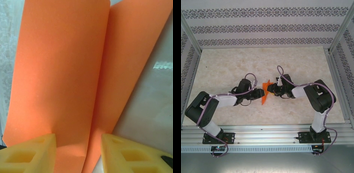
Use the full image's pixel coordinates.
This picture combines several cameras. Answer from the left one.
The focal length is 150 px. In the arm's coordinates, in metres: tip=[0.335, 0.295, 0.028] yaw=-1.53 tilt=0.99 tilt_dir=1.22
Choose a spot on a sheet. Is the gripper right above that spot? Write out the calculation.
Sheet: at (66, 68)
Spot straight below the gripper: (86, 137)
Gap right in the image ~ 0.000 m
Gap up in the image ~ 0.046 m
Image right, in the arm's axes = (cos(yaw), sin(yaw)) = (cos(-1.53), sin(-1.53)) = (0.041, -0.999)
Image up, in the arm's axes = (-sin(yaw), cos(yaw)) = (0.999, 0.041)
Move = gap right * image right + gap up * image up = 0.000 * (0.041, -0.999) + 0.046 * (0.999, 0.041) = (0.046, 0.002) m
Goal = tip + move = (0.335, 0.295) + (0.046, 0.002) = (0.381, 0.297) m
Distance to move = sqrt(0.046**2 + 0.002**2) = 0.046 m
Lined up (within 0.02 m)? 0.046 >= 0.02, so no
